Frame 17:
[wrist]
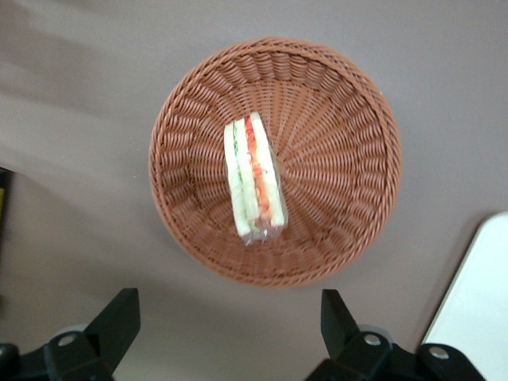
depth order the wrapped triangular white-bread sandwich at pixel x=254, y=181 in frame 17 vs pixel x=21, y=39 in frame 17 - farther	Pixel x=21, y=39 in frame 17
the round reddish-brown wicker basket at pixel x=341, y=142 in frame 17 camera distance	0.39 metres
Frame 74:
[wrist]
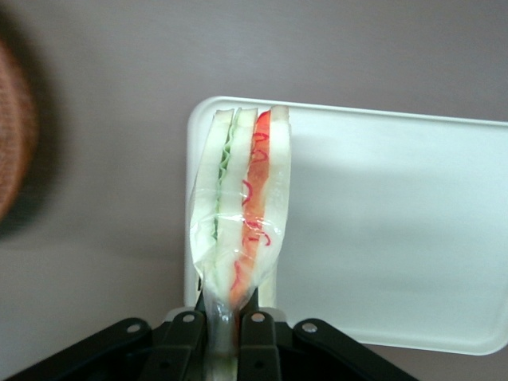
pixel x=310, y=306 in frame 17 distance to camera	0.45 metres
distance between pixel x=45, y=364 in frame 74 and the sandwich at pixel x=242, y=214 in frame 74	0.09 metres
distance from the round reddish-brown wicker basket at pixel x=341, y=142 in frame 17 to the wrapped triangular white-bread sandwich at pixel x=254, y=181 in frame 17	0.14 metres
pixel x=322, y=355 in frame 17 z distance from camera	0.47 metres
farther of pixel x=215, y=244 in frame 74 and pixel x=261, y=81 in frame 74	Pixel x=261, y=81 in frame 74
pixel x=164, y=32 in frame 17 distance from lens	0.39 metres
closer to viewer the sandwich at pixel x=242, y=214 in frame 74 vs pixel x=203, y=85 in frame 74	The sandwich at pixel x=242, y=214 in frame 74
